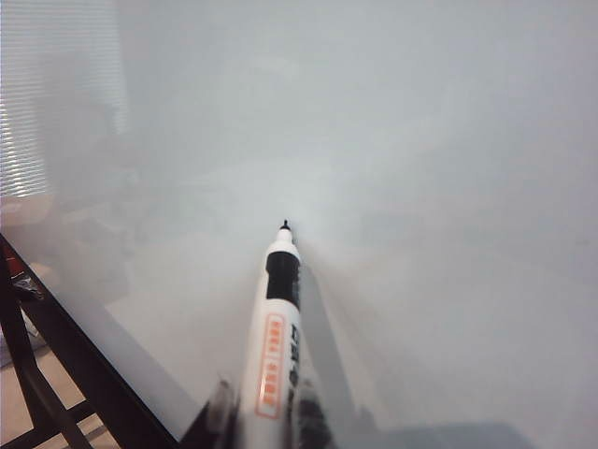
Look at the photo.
Operator: Please tell me the depth of the black stand leg at (43, 390) as seen from the camera. Roughly is fine.
Robot: 112 centimeters.
Operator: i need the depth for pixel (544, 436)
Roughly is fine.
Robot: 13 centimeters.
Operator: Between the black stand leg at (43, 390) and pixel (145, 418), how far is it? Roughly is fine.
Robot: 90 centimeters.
Operator: How far does the camera sit from pixel (145, 418)? Roughly is fine.
Robot: 42 centimeters.
Operator: farther from camera: pixel (22, 430) or pixel (84, 372)?
Robot: Pixel (22, 430).
Operator: What's the camera's distance to pixel (73, 309)? Roughly is fine.
Robot: 52 centimeters.
